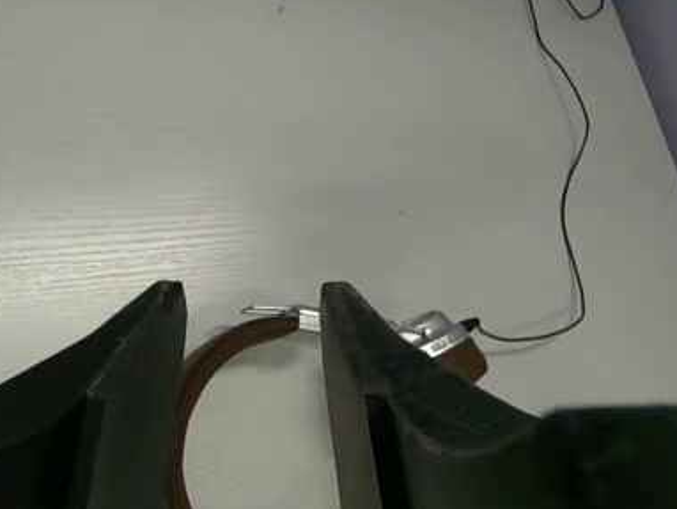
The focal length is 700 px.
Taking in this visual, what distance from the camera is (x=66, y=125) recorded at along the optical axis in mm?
367

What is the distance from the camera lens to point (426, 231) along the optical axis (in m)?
0.502

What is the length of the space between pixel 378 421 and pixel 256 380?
323 mm

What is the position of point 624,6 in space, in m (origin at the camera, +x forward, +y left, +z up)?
(0.780, -0.316, 0.275)

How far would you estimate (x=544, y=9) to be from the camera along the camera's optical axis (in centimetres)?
68.4

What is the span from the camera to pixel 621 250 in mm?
633

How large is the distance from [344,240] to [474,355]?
11.0cm

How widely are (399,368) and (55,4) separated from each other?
14.63 inches

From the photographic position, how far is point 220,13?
452 millimetres

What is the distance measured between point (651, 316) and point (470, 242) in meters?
0.211

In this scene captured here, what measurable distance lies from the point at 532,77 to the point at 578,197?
4.60 inches

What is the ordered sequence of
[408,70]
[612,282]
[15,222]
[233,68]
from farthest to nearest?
[612,282] > [408,70] > [233,68] > [15,222]

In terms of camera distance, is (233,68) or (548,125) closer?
(233,68)

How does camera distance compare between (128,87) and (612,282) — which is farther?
(612,282)

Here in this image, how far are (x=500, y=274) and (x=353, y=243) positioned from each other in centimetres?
13.4

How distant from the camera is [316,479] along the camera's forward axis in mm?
395

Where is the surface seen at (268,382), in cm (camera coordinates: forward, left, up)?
(39.6, 4.0, -7.2)

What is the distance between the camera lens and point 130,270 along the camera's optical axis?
366mm

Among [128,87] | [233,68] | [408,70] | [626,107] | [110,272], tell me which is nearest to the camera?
[110,272]

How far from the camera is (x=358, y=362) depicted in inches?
3.82

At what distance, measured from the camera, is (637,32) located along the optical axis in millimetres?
773

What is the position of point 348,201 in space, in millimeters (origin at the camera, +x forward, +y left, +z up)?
(468, -6, 36)

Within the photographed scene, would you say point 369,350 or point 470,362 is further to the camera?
point 470,362
